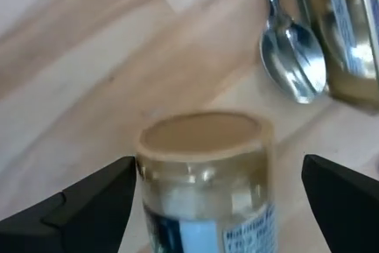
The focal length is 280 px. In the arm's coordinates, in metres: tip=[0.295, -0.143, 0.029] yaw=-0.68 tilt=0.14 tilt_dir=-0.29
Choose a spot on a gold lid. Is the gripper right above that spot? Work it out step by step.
Gold lid: at (206, 186)
Spot straight below the gripper: (221, 166)
Gap right in the image ≈ -0.008 m
Gap up in the image ≈ 0.001 m
Image right, in the arm's axes = (cos(yaw), sin(yaw)) = (cos(-0.68), sin(-0.68)) = (0.778, -0.629)
Image up, in the arm's axes = (-sin(yaw), cos(yaw)) = (0.629, 0.778)
Move = gap right × image right + gap up × image up = -0.008 × (0.778, -0.629) + 0.001 × (0.629, 0.778) = (-0.006, 0.006) m
Target = tip + move = (0.295, -0.143) + (-0.006, 0.006) = (0.289, -0.137) m
Distance to move = √((-0.006)² + 0.006²) = 0.008 m
Lined up (within 0.02 m)? 0.008 < 0.02, so yes
